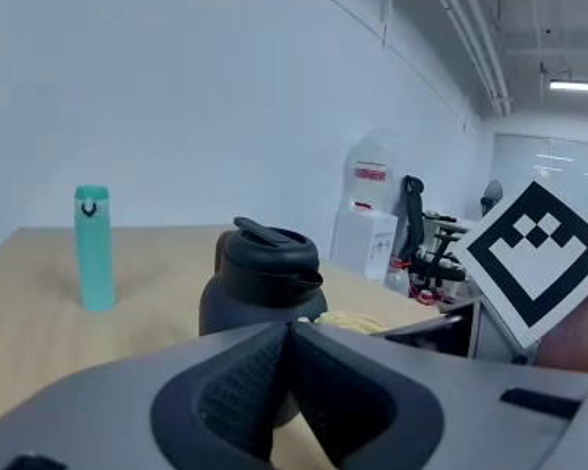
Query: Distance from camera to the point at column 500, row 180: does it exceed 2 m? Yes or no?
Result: yes
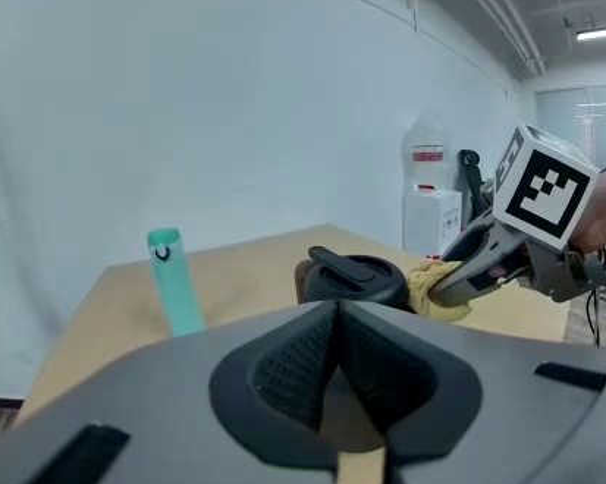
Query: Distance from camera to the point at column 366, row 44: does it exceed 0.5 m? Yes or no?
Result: yes
